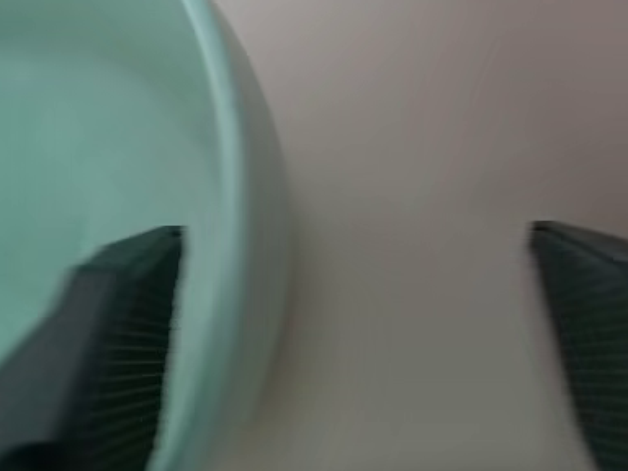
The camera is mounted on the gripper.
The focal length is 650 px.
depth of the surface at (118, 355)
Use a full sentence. The surface at (118, 355) has a depth from the camera of 7.1 cm.
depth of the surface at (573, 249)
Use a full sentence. The surface at (573, 249) has a depth from the camera of 8.9 cm.
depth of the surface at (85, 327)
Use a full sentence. The surface at (85, 327) has a depth from the camera of 6.9 cm.
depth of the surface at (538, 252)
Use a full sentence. The surface at (538, 252) has a depth from the camera of 10.2 cm.
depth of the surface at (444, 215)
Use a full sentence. The surface at (444, 215) has a depth from the camera of 11.7 cm.
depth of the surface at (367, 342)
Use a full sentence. The surface at (367, 342) has a depth from the camera of 11.8 cm.
